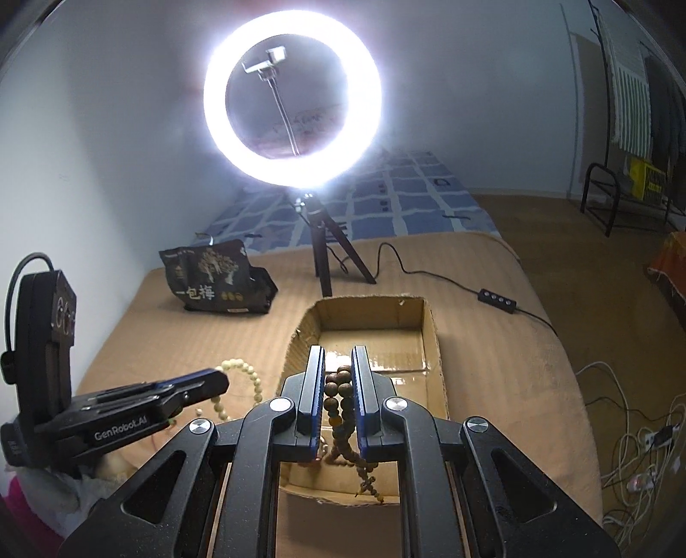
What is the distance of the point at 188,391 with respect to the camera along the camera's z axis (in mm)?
143

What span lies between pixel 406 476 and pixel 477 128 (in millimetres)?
1758

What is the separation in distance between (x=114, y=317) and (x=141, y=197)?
1.251 ft

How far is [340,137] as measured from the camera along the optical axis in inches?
11.57

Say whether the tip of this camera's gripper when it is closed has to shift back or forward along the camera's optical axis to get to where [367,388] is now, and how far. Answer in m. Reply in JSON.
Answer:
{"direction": "back", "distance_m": 0.041}

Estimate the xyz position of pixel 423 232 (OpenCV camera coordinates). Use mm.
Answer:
(209, -128, 613)

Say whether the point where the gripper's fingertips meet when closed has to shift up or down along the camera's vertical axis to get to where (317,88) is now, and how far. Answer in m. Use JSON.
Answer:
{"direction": "up", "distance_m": 0.276}

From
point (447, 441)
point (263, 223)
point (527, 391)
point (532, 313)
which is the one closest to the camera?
point (447, 441)

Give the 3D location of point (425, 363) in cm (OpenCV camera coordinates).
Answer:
(11.6, 10.3, 32.6)

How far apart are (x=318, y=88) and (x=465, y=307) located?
38.7 centimetres

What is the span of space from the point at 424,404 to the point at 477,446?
0.26 meters

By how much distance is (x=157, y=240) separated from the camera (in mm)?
716

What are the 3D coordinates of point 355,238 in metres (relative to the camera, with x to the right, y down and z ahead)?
(0.044, -0.117, 0.654)

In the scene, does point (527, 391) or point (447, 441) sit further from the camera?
point (527, 391)

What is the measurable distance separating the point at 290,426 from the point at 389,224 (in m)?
0.66

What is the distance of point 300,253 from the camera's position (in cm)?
61.9

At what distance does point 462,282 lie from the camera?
443 millimetres

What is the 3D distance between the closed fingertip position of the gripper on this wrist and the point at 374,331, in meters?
0.27

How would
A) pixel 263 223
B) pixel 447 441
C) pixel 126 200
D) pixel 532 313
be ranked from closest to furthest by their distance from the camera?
pixel 447 441, pixel 532 313, pixel 126 200, pixel 263 223

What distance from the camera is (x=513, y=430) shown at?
22.8 centimetres

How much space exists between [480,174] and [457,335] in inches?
59.88

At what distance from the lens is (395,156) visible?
127.7 cm

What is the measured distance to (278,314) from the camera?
46.9cm

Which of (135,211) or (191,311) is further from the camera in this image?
(135,211)

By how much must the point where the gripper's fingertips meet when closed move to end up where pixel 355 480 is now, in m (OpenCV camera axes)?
(0.018, 0.172, 0.096)

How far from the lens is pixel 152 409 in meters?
0.10

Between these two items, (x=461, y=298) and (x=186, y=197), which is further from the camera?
(x=186, y=197)
